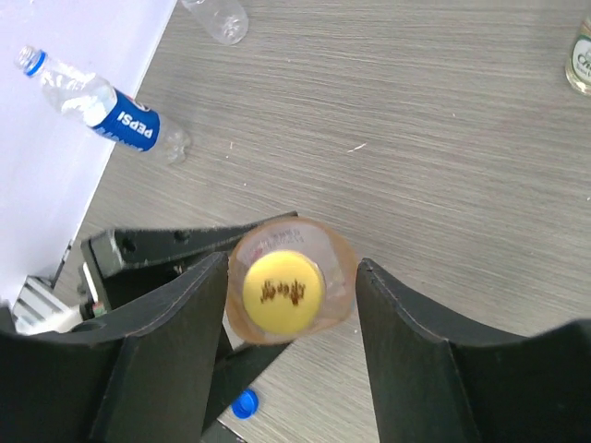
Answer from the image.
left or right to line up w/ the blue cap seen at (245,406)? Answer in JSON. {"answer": "left"}
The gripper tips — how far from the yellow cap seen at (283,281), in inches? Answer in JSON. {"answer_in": 0.7}
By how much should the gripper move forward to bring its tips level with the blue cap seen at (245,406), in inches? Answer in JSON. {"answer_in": 0.8}
